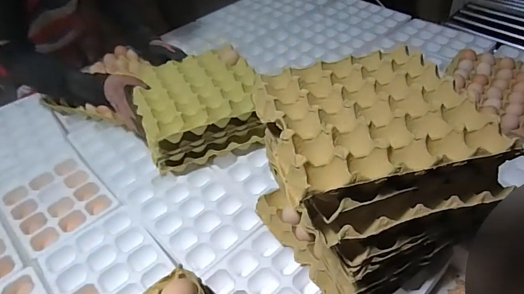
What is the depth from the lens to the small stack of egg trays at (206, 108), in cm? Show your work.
Edges: (137, 113), (256, 73)
Physical span across the line of sight ≈ 30.2 cm
Span in pixels = √((256 − 137)² + (113 − 73)²) = 126 px
Focal length ≈ 350 px
Distance from the camera = focal length × physical span / span in pixels = 350 × 30.2 / 126 = 83.9 cm
